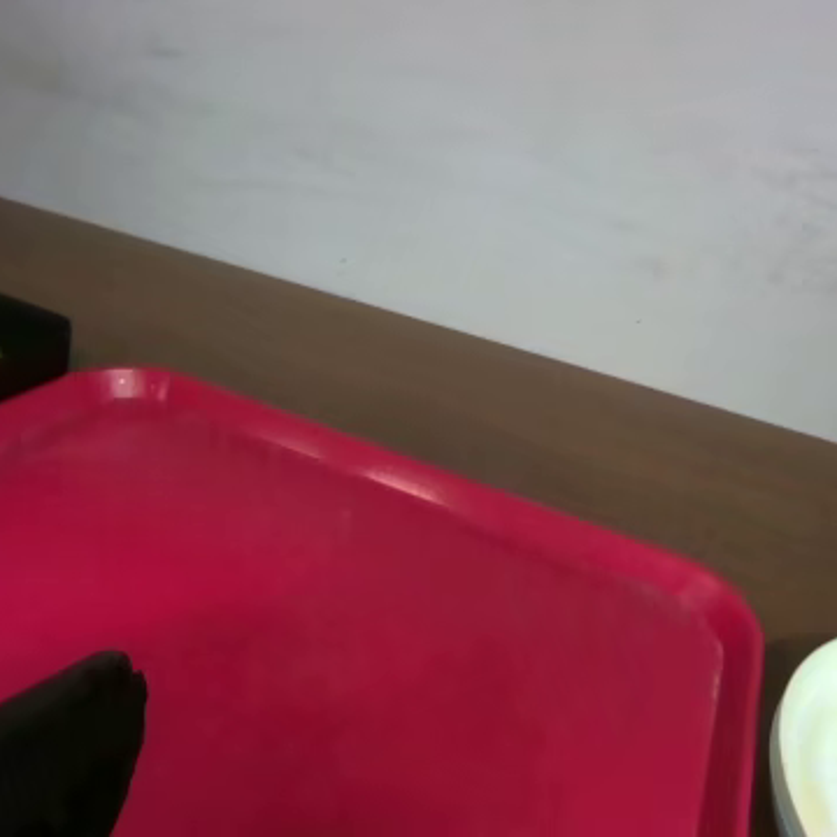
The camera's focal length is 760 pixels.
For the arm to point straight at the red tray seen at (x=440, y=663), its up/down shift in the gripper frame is 16.0 centimetres down.
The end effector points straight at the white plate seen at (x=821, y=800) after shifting 12.4 centimetres to the right and 18.3 centimetres down.
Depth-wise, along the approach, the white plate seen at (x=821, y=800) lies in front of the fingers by 13.0 centimetres.
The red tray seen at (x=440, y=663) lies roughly 24.1 centimetres from the fingertips.
